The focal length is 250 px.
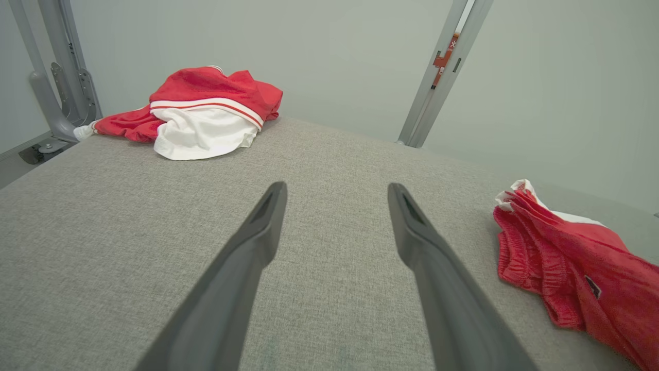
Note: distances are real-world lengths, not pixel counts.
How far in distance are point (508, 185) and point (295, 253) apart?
1.232ft

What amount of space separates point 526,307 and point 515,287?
0.02 meters

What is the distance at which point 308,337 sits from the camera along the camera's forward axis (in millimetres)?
171

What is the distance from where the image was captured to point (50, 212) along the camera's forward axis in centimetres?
20.6

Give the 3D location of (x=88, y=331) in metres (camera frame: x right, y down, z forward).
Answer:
(-0.151, 0.097, 0.148)

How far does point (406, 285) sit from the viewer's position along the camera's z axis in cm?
21.3

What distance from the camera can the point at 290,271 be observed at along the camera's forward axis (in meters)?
0.20

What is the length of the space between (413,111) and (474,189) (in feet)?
1.34

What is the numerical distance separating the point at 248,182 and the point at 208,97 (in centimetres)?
13.8

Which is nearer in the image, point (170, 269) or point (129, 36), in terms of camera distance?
point (170, 269)

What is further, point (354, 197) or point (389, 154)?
point (389, 154)

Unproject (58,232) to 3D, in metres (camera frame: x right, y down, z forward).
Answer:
(-0.219, 0.045, 0.193)

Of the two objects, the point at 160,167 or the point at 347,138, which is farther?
the point at 347,138

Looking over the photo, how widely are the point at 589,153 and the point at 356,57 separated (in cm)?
75.5

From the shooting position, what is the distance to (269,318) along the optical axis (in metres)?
0.17

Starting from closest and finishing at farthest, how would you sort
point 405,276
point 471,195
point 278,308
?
point 278,308 < point 405,276 < point 471,195

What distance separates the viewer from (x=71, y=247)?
0.18 meters

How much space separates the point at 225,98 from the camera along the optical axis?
324 millimetres

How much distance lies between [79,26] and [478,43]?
3.513 ft

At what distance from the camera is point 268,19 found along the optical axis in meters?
0.62

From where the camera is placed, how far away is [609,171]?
29.48 inches

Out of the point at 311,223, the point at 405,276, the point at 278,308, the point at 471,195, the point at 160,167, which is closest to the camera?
the point at 278,308

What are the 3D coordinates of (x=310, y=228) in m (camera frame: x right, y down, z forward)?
(-0.018, 0.049, 0.241)
